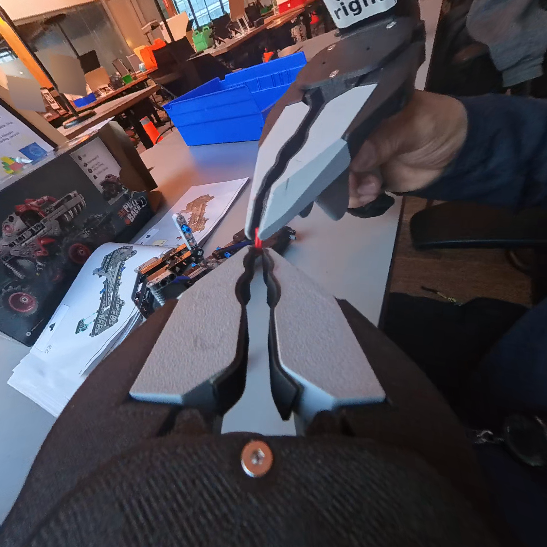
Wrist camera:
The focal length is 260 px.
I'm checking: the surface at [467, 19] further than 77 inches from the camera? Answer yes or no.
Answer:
no
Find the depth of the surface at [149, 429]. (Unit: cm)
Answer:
5.6
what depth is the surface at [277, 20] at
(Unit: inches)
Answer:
144.5
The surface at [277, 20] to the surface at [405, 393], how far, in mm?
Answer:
5046
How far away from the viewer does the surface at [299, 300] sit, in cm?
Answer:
9.6
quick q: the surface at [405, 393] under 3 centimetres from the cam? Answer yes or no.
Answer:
no
